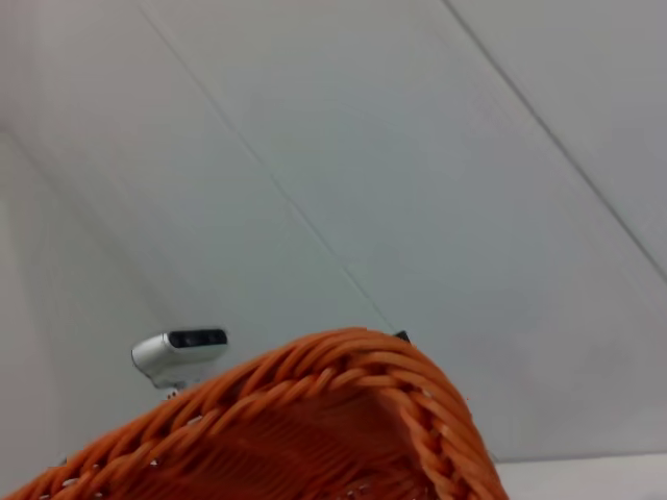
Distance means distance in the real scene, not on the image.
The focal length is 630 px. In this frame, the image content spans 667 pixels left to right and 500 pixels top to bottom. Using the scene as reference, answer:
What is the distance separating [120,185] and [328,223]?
1.539 feet

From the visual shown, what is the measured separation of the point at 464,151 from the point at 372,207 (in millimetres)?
141

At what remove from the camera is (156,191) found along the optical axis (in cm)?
98.7

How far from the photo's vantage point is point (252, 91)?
0.74 meters

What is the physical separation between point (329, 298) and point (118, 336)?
0.50 m

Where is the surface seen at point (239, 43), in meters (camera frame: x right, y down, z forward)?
(-0.115, -0.236, 0.719)

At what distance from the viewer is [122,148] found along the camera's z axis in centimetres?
99.9

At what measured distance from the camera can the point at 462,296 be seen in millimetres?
673

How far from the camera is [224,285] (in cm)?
98.1

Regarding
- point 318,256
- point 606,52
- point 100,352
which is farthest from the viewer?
point 100,352

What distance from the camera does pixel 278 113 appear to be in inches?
28.67

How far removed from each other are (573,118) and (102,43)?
2.228ft

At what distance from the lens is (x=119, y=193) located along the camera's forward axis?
106.9 centimetres

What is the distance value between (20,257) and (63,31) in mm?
419

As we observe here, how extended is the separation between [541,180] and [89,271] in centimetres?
89.4

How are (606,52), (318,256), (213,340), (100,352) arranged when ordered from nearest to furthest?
(606,52), (213,340), (318,256), (100,352)

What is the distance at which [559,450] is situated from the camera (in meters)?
0.69

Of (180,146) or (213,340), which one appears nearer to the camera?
(213,340)

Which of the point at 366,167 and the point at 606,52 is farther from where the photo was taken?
the point at 366,167

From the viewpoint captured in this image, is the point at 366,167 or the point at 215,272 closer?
the point at 366,167

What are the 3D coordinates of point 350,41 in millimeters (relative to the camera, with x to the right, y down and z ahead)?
(10, -205, 617)

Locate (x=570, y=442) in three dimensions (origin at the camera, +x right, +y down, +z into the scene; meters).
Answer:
(0.242, 0.201, 0.671)

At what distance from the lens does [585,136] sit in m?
0.52
